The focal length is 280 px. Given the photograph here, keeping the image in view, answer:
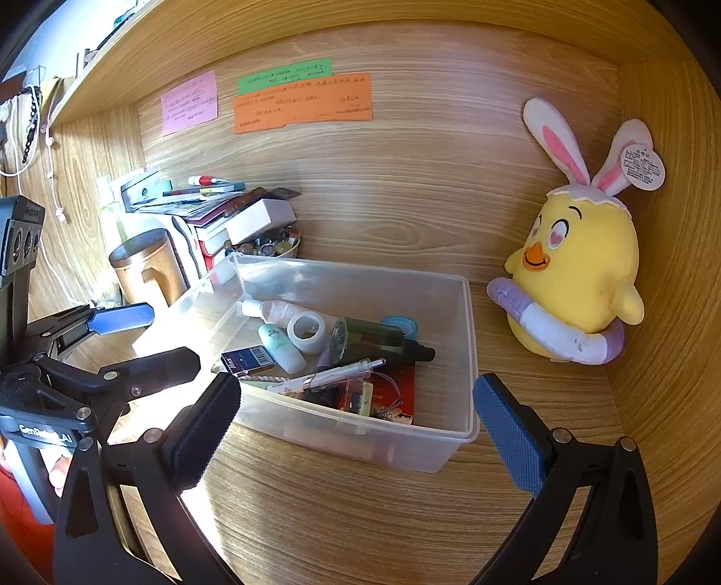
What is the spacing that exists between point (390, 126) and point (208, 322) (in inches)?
11.98

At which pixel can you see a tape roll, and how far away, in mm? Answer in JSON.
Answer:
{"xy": [308, 332], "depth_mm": 273}

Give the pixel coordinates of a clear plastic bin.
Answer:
[469,360]

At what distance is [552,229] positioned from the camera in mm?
202

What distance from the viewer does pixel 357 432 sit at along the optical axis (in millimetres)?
145

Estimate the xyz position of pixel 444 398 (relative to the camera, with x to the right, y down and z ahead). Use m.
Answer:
(0.077, 0.086, 0.222)

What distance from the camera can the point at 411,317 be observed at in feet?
0.93

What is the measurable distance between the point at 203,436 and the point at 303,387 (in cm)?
13.8

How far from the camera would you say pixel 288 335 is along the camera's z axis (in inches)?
11.32

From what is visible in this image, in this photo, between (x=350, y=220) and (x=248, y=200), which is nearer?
(x=248, y=200)

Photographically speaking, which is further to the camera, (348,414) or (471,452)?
(471,452)

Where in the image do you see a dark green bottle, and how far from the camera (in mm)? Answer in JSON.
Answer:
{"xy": [367, 342], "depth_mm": 212}

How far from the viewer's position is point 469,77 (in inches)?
8.63

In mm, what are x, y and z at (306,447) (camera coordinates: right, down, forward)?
(-39, 117, 194)

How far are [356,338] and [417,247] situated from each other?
0.20m

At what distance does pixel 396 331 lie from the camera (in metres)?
0.23

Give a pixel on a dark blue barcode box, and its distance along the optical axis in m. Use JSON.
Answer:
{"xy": [248, 359], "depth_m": 0.241}

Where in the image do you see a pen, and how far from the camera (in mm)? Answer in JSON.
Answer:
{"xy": [336, 375], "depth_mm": 203}

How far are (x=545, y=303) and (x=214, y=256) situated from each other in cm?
39.4

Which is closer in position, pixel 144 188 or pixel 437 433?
pixel 437 433

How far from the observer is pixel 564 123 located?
0.18 m

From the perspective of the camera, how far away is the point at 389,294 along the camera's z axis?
0.898ft

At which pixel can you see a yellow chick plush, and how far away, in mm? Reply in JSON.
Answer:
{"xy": [581, 266], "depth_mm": 172}
